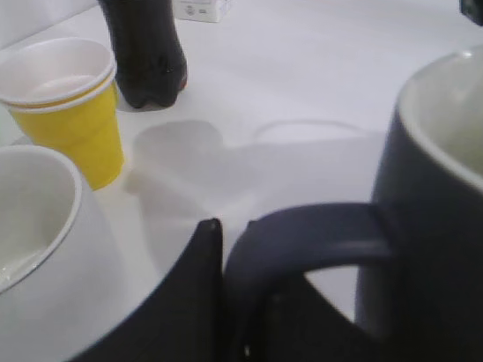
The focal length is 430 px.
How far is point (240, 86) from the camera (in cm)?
38.6
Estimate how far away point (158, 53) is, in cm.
34.0
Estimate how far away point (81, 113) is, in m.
0.25
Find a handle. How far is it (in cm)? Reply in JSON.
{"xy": [296, 240], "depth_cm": 7.8}
